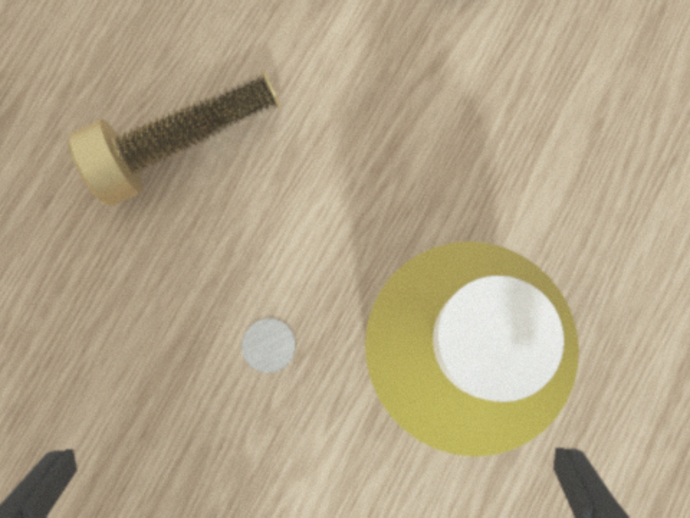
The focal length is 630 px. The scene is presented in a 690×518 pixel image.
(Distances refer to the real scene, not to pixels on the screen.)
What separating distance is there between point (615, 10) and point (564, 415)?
0.682ft

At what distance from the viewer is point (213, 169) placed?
31.8 centimetres

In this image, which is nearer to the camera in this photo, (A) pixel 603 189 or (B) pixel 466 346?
(B) pixel 466 346

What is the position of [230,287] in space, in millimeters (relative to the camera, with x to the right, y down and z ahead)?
(-55, 14, 307)

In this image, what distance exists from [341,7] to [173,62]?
0.303 ft

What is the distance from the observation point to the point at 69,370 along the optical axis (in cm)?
30.3

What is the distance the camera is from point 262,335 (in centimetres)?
30.0

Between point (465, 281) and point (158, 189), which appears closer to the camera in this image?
point (465, 281)

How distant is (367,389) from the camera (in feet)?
0.97

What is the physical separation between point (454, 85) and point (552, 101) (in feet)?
0.16

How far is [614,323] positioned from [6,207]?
0.30 metres

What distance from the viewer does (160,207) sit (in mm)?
316

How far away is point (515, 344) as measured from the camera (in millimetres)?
151

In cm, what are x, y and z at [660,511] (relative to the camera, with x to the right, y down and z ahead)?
(14.2, 11.3, 28.1)

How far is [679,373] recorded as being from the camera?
291mm

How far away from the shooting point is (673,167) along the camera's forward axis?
308 millimetres

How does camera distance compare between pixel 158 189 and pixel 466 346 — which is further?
pixel 158 189

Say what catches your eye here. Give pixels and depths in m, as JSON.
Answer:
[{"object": "bolt", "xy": [158, 140], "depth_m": 0.293}, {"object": "bottle", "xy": [475, 348], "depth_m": 0.151}, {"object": "coin", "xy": [268, 346], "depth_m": 0.299}]
